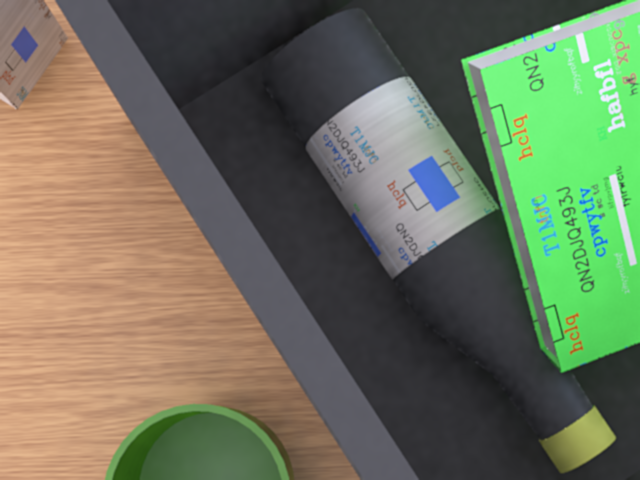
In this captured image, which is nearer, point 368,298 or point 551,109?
point 551,109

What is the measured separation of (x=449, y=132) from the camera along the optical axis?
59.0 centimetres

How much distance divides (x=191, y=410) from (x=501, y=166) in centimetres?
16.4

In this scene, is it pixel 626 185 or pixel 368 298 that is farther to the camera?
pixel 368 298

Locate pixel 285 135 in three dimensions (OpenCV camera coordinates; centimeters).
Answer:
(-1.7, -5.3, 59.0)

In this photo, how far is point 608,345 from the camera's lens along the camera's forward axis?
506mm

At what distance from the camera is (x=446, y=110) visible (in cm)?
59.2

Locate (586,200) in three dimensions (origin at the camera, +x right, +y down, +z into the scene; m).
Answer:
(0.110, -0.016, 0.484)

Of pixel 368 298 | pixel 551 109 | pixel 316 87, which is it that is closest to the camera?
pixel 551 109

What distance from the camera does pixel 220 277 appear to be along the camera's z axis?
1.913ft

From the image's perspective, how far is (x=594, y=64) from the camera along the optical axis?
466mm

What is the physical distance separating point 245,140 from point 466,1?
13.4 cm

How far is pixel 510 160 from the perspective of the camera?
472mm

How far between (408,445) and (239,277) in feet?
0.77

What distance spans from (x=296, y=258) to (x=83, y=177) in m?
0.12

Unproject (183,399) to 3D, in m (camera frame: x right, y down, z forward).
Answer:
(-0.067, 0.078, 0.574)

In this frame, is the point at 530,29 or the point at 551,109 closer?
the point at 551,109

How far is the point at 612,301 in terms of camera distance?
1.641 ft

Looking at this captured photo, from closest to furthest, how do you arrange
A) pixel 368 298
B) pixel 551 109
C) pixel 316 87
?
pixel 551 109
pixel 316 87
pixel 368 298

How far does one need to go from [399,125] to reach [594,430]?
6.39 inches

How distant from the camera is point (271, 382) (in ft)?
1.89

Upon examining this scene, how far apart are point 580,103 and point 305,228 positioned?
16.6cm

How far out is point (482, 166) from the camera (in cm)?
58.8
